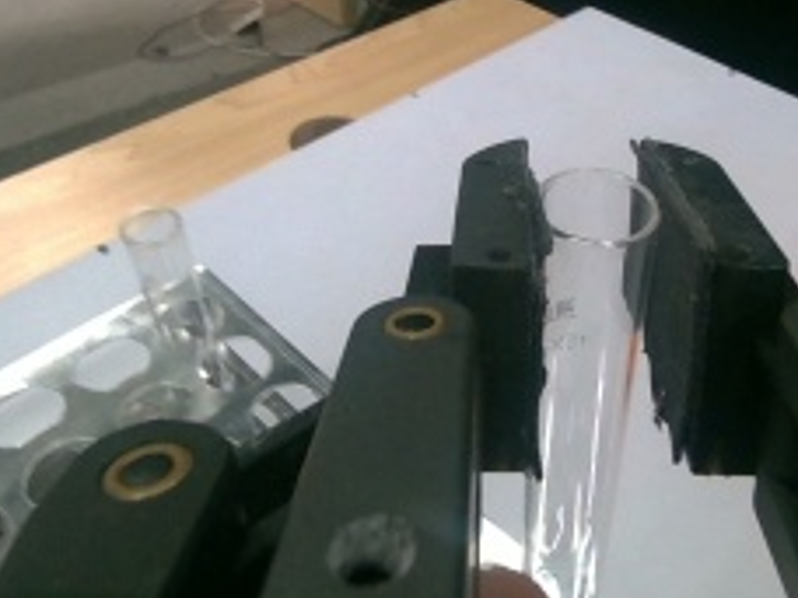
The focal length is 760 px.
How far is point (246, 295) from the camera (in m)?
0.325
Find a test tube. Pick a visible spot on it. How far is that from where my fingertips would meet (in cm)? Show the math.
Where the fingertips would meet: at (575, 239), depth ≈ 11.2 cm
Test tube: at (155, 239), depth ≈ 19.1 cm
Ahead = object depth − fingertip depth = 19.1 − 11.2 = 7.9 cm
Right of the fingertips ≈ -9.9 cm
Down from the fingertips ≈ 0.5 cm
Distance = √(ahead² + right² + down²) = √(7.9² + (-9.9)² + 0.5²) = 12.7 cm
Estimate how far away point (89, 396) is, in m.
0.196
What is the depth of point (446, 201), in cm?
39.2
